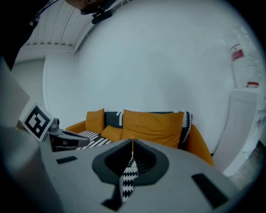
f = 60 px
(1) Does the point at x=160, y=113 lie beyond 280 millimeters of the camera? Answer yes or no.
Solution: Yes
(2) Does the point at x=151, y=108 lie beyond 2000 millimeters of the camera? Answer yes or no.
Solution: No
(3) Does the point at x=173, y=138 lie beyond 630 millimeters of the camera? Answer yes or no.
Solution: No
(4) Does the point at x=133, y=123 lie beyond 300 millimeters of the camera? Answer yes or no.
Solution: Yes
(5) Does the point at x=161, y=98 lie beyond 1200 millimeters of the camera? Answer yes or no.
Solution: No
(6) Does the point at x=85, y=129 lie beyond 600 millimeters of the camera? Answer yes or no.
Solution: Yes
